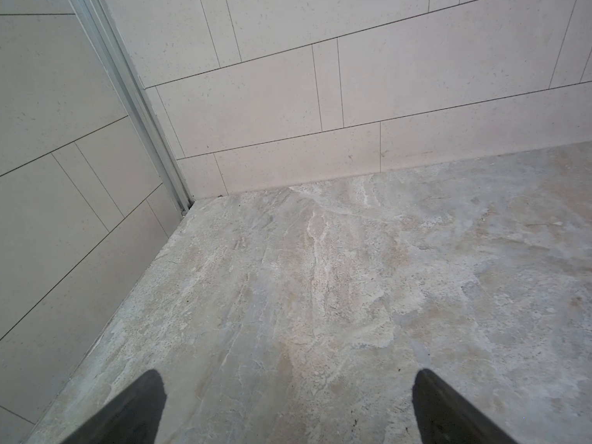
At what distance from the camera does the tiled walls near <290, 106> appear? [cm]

45.5 cm, roughly.

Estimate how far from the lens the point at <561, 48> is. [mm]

I'd estimate 384 mm.

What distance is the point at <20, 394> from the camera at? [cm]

Roughly 26.1 cm from the viewpoint.

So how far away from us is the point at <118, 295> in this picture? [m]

About 0.392 m from the camera.

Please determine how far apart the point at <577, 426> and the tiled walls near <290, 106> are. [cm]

Approximately 45.9 cm.

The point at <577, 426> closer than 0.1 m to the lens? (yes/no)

no

